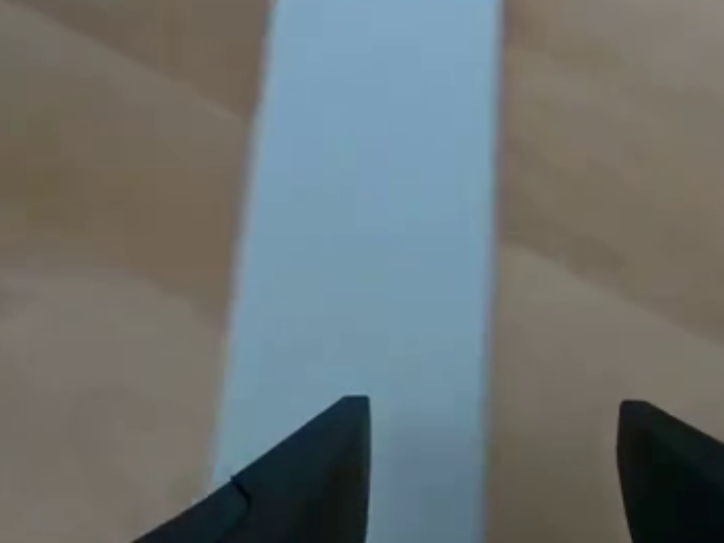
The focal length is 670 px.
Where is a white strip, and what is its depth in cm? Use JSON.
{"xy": [360, 317], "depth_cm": 14.4}
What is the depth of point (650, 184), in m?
0.150
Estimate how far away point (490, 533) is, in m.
0.133
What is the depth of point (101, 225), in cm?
15.5
